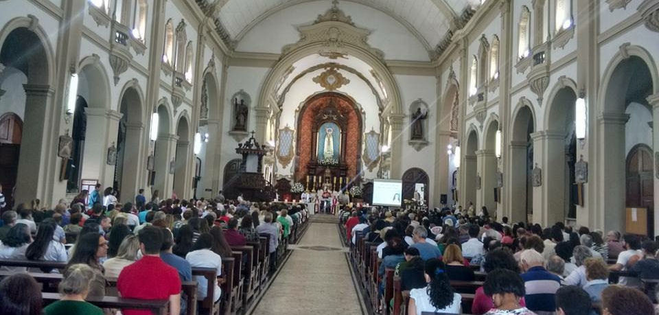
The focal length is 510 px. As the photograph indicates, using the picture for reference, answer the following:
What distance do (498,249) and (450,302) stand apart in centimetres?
117

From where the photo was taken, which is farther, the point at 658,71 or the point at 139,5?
the point at 139,5

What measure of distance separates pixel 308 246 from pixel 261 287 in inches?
232

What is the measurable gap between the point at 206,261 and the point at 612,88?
892 cm

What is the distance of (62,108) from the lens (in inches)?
427

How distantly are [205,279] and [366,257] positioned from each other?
4.18m

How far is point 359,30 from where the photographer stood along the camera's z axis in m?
25.6

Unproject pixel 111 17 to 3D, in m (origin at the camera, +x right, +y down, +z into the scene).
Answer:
(-5.56, -3.57, 13.02)

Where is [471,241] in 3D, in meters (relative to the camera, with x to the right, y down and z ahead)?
(2.11, 1.25, 7.56)

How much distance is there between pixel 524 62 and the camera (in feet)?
46.9

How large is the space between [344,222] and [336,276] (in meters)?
8.82

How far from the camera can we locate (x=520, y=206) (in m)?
14.9

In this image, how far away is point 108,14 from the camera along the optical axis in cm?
1290

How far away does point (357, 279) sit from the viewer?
379 inches

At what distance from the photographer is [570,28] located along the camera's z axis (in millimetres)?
11742

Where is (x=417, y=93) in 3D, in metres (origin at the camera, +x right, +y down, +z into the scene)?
(4.41, -3.21, 25.70)

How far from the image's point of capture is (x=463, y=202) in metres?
19.6

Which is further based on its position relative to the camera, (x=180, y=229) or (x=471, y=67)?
(x=471, y=67)

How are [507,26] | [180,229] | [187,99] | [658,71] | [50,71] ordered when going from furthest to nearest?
[187,99] → [507,26] → [50,71] → [658,71] → [180,229]

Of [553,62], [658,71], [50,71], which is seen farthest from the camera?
[553,62]

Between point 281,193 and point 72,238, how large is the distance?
25.6 m

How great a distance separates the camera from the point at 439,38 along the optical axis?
23.8m

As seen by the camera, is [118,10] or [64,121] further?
[118,10]
